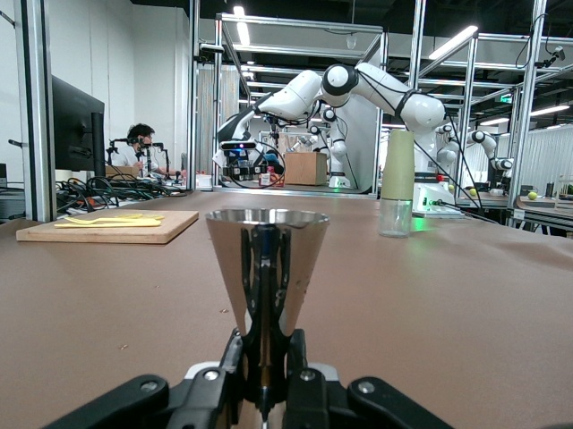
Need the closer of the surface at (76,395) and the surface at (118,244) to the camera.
From the camera's viewpoint, the closer of the surface at (76,395) and the surface at (118,244) is the surface at (76,395).
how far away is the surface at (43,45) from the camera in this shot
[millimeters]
The surface at (43,45) sits 631 millimetres from the camera.
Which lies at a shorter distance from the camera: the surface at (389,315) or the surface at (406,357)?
When the surface at (389,315) and the surface at (406,357) are compared by distance to the camera, the closer is the surface at (406,357).
